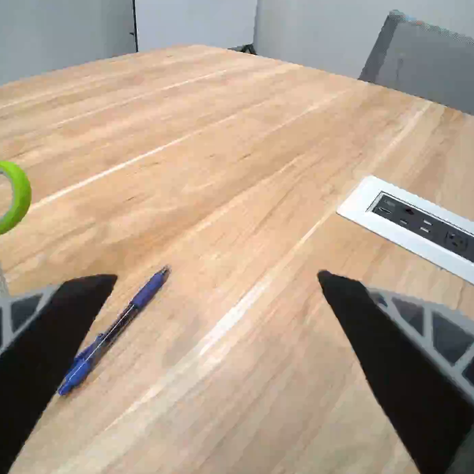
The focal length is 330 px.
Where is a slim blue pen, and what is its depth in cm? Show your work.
Position in the image: (115, 329)
Edges: (58, 394), (165, 266)
Size in the image = √((165 - 58)² + (394 - 266)²) = 167 px
Real size ≈ 13.8 cm
Distance from the camera = focal length · real size / size in the image = 330 · 13.8 / 167 = 27.3 cm
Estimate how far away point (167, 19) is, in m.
2.164
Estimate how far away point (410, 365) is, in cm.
6.6
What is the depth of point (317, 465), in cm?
19.4
